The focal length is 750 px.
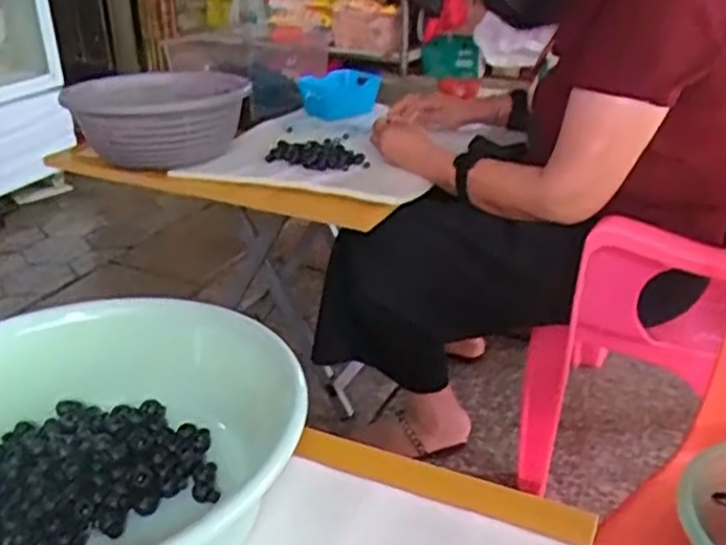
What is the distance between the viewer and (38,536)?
49.1 centimetres

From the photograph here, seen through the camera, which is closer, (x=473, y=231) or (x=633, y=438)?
(x=473, y=231)

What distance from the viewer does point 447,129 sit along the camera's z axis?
5.045ft

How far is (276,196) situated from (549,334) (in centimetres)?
47.7

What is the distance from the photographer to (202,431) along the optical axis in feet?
1.910

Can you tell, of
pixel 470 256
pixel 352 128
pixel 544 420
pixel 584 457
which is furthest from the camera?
pixel 352 128

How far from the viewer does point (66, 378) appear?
597mm

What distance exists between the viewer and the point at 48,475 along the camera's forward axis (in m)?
0.529

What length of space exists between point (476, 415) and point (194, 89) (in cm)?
84.7

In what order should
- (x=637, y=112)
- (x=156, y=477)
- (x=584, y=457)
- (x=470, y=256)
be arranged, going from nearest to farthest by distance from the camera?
(x=156, y=477) < (x=637, y=112) < (x=470, y=256) < (x=584, y=457)

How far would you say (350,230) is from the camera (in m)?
1.093

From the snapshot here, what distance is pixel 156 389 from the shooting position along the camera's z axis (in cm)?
60.9

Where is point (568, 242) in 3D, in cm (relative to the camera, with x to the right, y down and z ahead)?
(28.8, -4.2, 105.0)

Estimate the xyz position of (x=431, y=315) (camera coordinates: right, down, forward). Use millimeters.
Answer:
(104, 67, 1146)

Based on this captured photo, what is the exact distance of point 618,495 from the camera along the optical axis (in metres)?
1.288

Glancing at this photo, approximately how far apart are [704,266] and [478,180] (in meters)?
0.347

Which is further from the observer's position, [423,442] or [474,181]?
[423,442]

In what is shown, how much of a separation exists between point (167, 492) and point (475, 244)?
2.263 feet

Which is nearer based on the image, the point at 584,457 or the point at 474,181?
the point at 474,181

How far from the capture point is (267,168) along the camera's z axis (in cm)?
129.8

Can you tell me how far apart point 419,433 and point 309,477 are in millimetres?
799

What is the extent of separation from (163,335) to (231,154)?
2.525 feet

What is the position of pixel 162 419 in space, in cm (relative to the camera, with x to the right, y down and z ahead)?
(-16.1, 11.9, 60.3)
